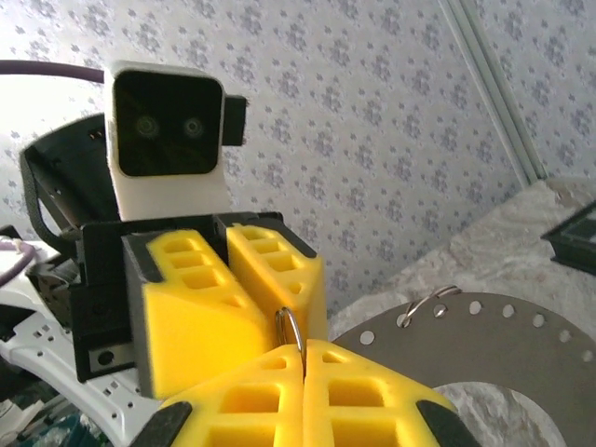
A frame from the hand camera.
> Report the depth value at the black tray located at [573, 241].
46.5 cm
